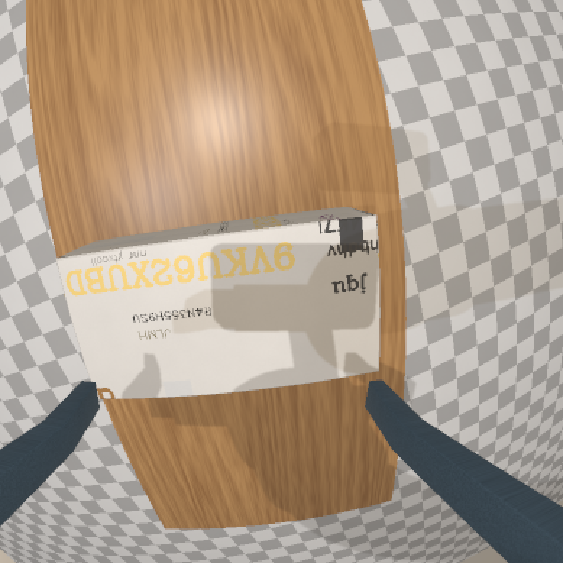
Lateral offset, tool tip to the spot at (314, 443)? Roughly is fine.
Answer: right 6 cm
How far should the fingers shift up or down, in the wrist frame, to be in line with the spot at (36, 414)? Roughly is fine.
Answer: down 10 cm
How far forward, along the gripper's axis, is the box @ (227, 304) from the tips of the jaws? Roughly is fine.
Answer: approximately 6 cm
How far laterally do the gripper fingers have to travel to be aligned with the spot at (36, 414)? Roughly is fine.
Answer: left 16 cm
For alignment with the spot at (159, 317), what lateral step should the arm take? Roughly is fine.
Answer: left 3 cm
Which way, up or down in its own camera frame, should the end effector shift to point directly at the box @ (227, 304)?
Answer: up
